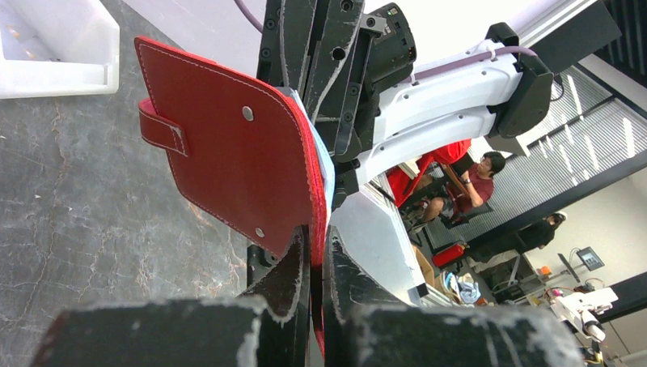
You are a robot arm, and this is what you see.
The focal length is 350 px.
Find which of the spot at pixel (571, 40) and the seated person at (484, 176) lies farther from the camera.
the seated person at (484, 176)
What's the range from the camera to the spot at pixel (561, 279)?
12.4 ft
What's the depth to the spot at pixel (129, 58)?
1.5 ft
